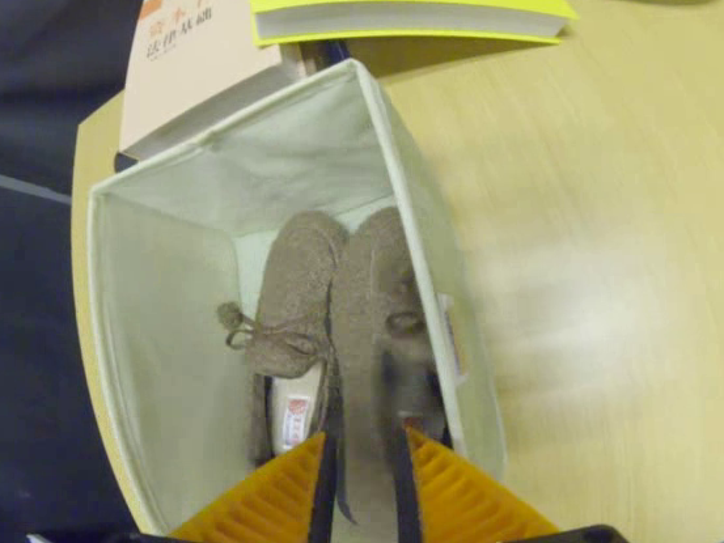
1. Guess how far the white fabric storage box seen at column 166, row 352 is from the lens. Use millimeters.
About 269 millimeters from the camera.
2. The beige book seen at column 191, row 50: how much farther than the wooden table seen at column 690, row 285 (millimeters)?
Estimated 55 millimeters.
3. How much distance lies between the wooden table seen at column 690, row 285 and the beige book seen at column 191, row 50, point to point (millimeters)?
457 millimeters
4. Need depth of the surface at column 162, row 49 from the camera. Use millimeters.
324 millimeters from the camera.
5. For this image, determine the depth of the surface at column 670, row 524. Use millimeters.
Somewhere near 207 millimeters.
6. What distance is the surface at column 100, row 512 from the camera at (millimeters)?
710 millimeters, roughly.
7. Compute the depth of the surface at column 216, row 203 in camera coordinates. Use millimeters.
It's roughly 299 millimeters from the lens.
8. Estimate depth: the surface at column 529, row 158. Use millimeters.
Estimated at 313 millimeters.
